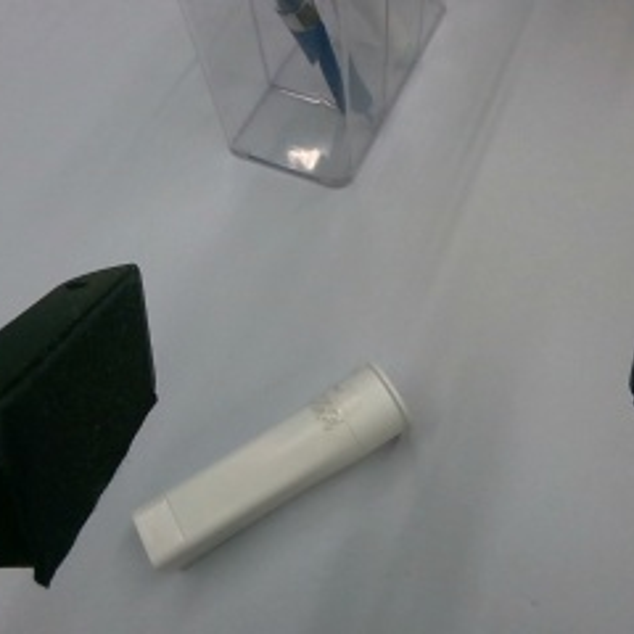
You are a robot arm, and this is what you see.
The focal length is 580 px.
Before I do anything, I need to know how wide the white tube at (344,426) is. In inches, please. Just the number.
0.8

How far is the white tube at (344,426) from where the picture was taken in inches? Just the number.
6.9

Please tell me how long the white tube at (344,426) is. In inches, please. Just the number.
3.4

